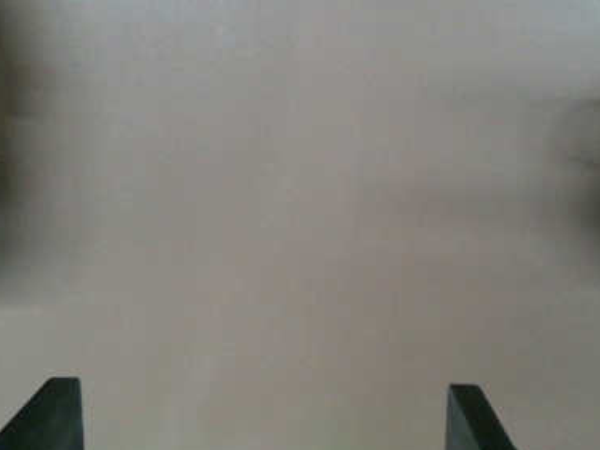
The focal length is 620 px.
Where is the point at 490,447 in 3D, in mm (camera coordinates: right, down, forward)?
(37, 43, 123)

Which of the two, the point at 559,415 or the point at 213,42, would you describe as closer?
the point at 213,42

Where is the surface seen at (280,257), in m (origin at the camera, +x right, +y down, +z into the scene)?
(-0.020, 0.033, 0.655)

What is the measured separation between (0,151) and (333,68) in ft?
1.139

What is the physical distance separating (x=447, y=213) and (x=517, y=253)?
0.087 metres

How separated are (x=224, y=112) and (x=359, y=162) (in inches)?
5.58

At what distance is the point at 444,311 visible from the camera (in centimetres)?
67.0

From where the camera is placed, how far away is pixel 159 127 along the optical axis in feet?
2.011

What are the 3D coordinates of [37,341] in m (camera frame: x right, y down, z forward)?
(-0.292, 0.129, 0.700)

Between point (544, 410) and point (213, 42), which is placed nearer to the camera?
point (213, 42)

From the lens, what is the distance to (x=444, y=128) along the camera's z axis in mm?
603

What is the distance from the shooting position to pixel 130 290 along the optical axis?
675 millimetres

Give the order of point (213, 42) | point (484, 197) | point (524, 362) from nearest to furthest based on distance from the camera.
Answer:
point (213, 42)
point (484, 197)
point (524, 362)

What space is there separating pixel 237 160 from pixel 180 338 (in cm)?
21.3

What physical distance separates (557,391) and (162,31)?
569 millimetres

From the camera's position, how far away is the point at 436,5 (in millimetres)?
564

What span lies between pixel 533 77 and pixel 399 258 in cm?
22.3

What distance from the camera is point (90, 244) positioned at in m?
0.658

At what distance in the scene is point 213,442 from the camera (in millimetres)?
738

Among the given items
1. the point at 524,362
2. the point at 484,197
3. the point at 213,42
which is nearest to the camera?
the point at 213,42

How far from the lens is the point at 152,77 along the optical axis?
596mm

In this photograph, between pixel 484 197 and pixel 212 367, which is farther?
pixel 212 367

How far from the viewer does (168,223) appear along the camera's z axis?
0.647 m
